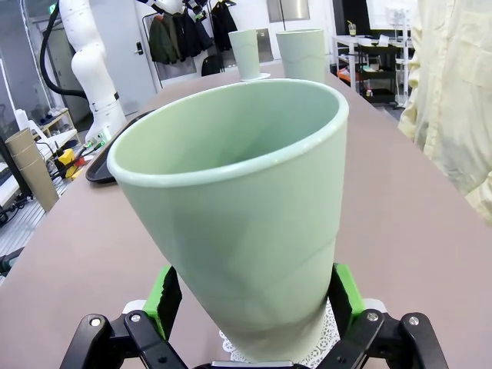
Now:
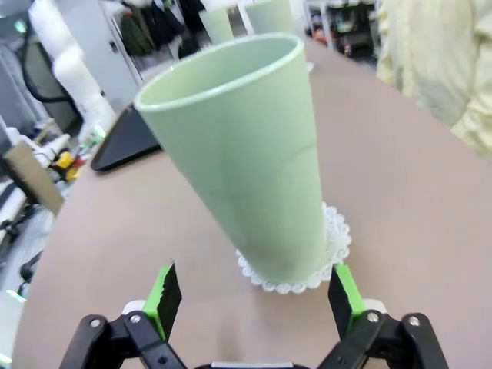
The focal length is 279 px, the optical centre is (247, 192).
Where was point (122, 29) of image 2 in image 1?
[151, 33]
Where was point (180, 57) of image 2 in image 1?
[202, 73]
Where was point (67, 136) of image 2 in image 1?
[74, 131]
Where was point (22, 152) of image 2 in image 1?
[25, 140]
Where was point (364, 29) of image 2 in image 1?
[389, 75]
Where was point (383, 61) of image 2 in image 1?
[407, 114]
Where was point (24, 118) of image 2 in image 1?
[39, 101]
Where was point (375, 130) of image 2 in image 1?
[396, 197]
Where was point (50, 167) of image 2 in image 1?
[51, 160]
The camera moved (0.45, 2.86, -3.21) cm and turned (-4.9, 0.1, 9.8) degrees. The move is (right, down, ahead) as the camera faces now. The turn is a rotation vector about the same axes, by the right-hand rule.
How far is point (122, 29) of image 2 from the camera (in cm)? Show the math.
In image 1: (151, 33)
Lens distortion: too large to triangulate
Depth by eye: about 329.1 cm
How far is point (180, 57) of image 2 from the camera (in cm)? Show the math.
In image 1: (202, 73)
Lens distortion: too large to triangulate
Depth by eye: about 370.4 cm
